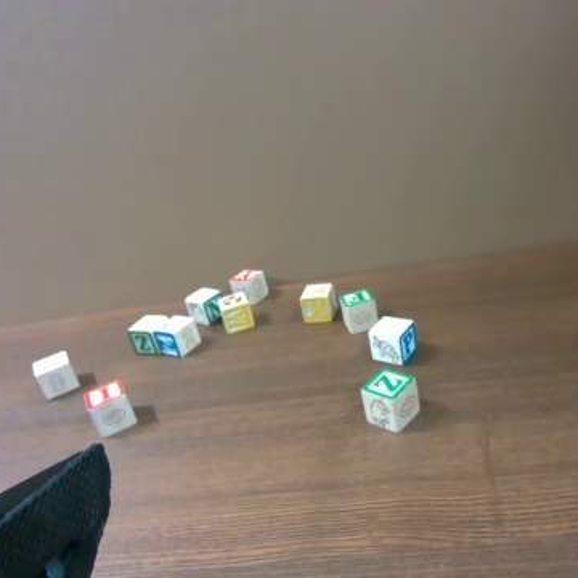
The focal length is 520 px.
Input: Would turning the camera to the left make the baseball cube near (389, 390) drift toward the edge of the frame?
Output: yes
Input: Between the whitish cube near (392, 331) and the image centre, which has the smaller pixel x-coordinate, the object or the centre?
Output: the centre
